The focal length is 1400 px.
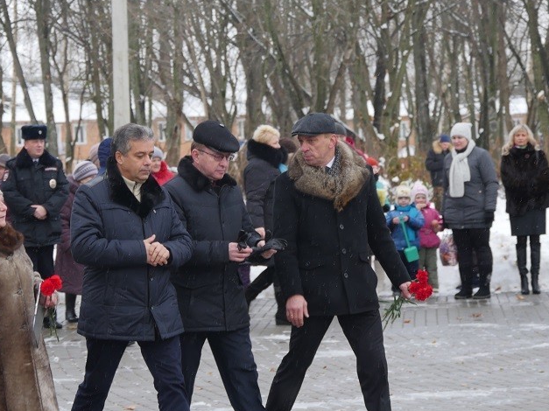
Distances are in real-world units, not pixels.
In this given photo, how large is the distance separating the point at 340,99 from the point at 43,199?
40.8 meters

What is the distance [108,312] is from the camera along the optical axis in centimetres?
708

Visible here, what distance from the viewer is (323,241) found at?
7.73 m

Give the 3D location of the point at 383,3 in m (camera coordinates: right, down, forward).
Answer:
(2.34, -4.35, 30.35)

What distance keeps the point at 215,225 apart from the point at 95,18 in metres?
31.4

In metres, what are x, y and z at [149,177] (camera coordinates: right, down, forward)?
(-0.65, -0.15, 7.30)

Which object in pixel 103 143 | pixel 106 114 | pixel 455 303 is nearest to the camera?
pixel 103 143

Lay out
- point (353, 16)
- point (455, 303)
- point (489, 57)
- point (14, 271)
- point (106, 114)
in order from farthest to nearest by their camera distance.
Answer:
1. point (106, 114)
2. point (489, 57)
3. point (353, 16)
4. point (455, 303)
5. point (14, 271)

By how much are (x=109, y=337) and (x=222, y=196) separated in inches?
43.9

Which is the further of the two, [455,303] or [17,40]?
[17,40]

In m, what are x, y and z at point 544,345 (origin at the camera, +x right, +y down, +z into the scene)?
(2.44, 1.27, 12.67)

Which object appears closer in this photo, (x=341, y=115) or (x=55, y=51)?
(x=55, y=51)

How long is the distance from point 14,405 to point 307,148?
7.03ft

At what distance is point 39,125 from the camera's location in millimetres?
14311

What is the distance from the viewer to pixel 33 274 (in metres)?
7.13

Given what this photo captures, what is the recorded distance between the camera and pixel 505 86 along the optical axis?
140ft

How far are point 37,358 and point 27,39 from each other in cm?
3825

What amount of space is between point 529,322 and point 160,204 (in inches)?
306

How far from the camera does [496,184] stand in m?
16.3

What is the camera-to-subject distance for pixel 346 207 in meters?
7.74

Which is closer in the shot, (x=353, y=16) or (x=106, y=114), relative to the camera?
(x=353, y=16)

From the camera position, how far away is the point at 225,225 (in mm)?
7632

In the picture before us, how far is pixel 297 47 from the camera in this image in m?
36.4
